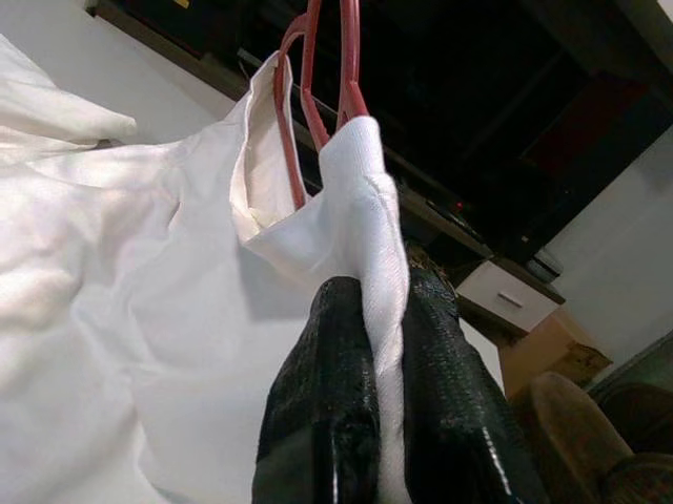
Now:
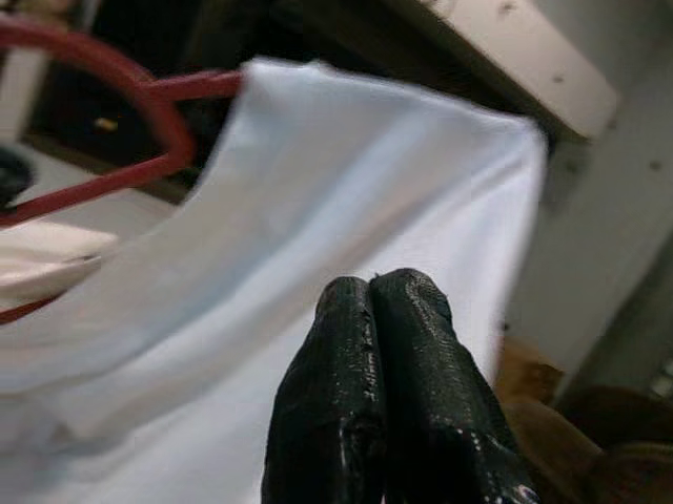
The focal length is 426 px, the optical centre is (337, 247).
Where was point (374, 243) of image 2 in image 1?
hidden
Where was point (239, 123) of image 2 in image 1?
moved
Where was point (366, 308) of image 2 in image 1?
on the gripper
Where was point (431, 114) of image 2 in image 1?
out of view
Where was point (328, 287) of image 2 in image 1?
on the gripper
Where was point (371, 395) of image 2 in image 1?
on the gripper
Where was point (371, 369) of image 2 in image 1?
on the gripper
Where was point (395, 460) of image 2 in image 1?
on the gripper
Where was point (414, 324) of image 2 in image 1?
on the gripper
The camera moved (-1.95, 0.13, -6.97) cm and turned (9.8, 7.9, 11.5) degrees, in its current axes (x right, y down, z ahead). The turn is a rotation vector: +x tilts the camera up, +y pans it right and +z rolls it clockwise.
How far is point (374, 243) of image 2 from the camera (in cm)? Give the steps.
Match in image 1: hidden, so can't triangulate
Depth by eye ≈ 16.3 cm
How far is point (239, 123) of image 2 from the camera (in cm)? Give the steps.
Match in image 1: it moved, so can't triangulate
Depth by eye ≈ 14.7 cm
